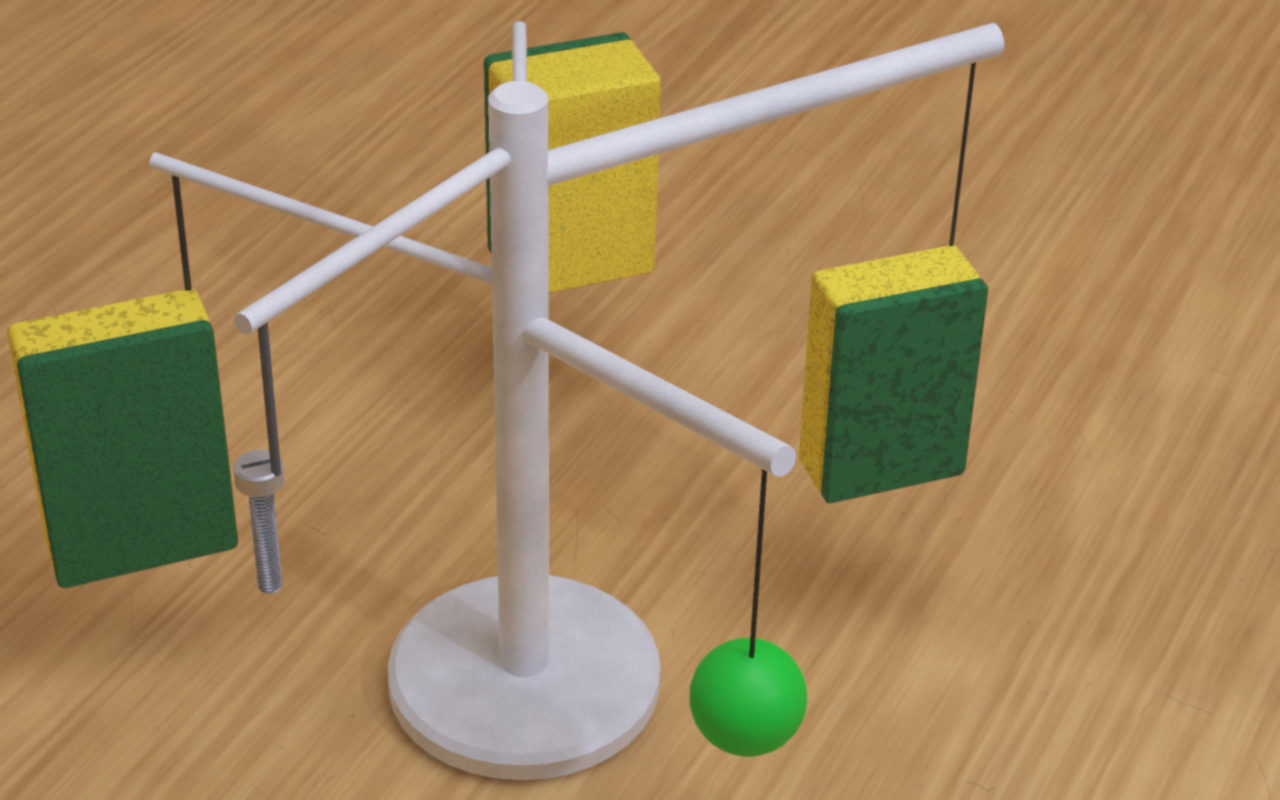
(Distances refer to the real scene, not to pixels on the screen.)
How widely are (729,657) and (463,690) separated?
16.1cm

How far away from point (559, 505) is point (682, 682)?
118mm

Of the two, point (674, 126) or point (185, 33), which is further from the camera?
point (185, 33)

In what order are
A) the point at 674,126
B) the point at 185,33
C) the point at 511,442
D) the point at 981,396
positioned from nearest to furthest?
1. the point at 674,126
2. the point at 511,442
3. the point at 981,396
4. the point at 185,33

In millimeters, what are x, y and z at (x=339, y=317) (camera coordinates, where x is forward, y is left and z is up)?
(1130, 142, 39)

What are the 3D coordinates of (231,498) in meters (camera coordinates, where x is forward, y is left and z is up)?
(0.894, 0.153, -0.037)

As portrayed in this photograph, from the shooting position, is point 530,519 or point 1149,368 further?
point 1149,368

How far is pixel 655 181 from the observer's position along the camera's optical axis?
39.25 inches

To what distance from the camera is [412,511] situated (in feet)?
3.345

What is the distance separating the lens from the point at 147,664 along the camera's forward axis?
0.943 m

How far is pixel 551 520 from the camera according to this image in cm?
101.7

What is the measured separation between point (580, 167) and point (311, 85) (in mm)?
538

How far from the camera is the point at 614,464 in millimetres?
1047

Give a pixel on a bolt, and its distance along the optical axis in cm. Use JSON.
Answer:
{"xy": [263, 514], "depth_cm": 74.4}

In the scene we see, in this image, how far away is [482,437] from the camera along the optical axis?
41.75 inches

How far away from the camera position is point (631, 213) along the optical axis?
1.002 m

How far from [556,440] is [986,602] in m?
0.206

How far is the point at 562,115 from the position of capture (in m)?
0.960
